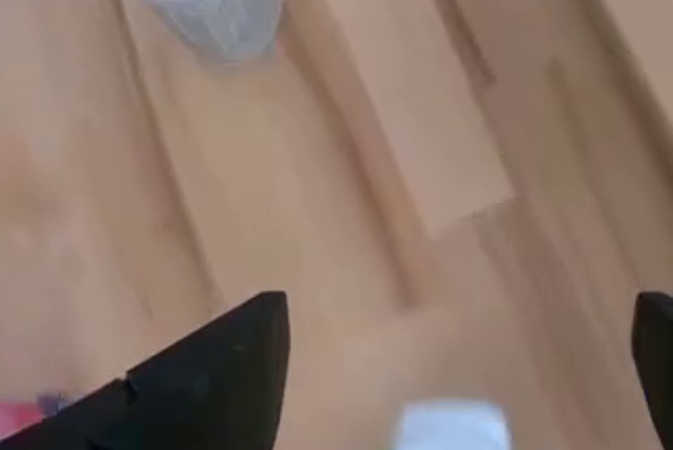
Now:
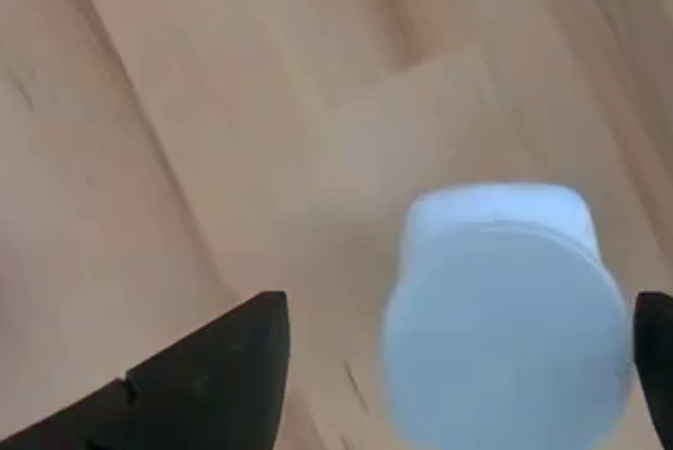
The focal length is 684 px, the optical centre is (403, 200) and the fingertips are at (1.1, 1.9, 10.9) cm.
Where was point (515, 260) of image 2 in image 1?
out of view
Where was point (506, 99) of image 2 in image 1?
[469, 340]
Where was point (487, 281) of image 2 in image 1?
out of view
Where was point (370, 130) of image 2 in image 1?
[377, 354]
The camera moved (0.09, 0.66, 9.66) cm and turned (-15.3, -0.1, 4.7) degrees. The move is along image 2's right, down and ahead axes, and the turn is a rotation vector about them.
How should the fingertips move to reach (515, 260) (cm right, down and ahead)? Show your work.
In image 1: out of view, so can't triangulate
Depth ≈ 10.3 cm
Right of the camera = (x − centre x) × depth ÷ focal length = (515 − 403) × 10.3 ÷ 684 = 1.7 cm
Down from the camera = (y − centre y) × depth ÷ focal length = (260 − 200) × 10.3 ÷ 684 = 0.9 cm
Offset = (right, down, depth) − fingertips = (1.7, 0.9, 10.3) − (1.1, 1.9, 10.9) = (0.6, -1.0, -0.6) cm
Is that point where the fingertips would close? maybe
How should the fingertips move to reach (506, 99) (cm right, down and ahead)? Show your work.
In image 1: (469, 340)
Lens distortion: small
Corrected for the turn = (469, 340) rotated by (15.3, 0.1, -4.7) degrees = (473, 150)
Shift in y = 150 − 99 = 51 px
Pixels from centre = 150 − 200 = -50 px
Depth = (focal length × move down − pixels from centre × move ahead) ÷ shift = (684 × 0.66 − (-50) × 9.66) ÷ 51 = (451.44 − (-483)) ÷ 51 = 934.44 ÷ 51 = 18.3 cm
Right of the camera = (x − centre x) × depth ÷ focal length = (506 − 403) × 18.3 ÷ 684 = 2.8 cm
Down from the camera = (y − centre y) × depth ÷ focal length = (99 − 200) × 18.3 ÷ 684 = -2.7 cm
Offset = (right, down, depth) − fingertips = (2.8, -2.7, 18.3) − (1.1, 1.9, 10.9) = (1.7, -4.6, 7.4) cm
Is that point where the fingertips would close? no
